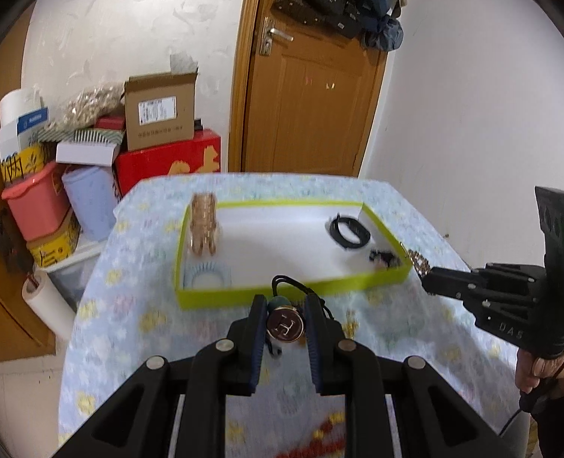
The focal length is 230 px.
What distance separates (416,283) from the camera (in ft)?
0.902

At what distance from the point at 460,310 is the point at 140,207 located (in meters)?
0.529

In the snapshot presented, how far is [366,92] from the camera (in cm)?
113.9

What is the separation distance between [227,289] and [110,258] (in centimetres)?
18.4

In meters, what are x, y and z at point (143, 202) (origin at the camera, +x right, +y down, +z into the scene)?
(-0.244, -0.050, 0.355)

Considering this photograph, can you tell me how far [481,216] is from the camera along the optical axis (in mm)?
850

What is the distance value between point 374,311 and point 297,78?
1.032 metres

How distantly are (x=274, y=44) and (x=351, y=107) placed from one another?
0.606 m

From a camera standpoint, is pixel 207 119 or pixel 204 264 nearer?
pixel 204 264

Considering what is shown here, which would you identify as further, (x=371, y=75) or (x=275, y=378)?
(x=371, y=75)

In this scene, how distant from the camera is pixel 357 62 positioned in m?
0.979

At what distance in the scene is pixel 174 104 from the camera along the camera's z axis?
0.626 meters

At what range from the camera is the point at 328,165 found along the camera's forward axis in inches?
52.87

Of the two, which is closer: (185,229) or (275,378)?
(275,378)

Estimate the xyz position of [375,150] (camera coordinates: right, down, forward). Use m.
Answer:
(0.643, -0.548, 1.433)

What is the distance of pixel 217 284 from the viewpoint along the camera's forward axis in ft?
0.785

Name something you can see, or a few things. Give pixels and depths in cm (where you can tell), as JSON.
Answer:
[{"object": "round bronze pendant", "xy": [285, 325], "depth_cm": 10.9}, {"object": "green-rimmed white tray", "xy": [288, 288]}, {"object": "pale blue coil", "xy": [206, 276], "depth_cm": 24.5}]

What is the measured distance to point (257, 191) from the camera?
1.370 ft
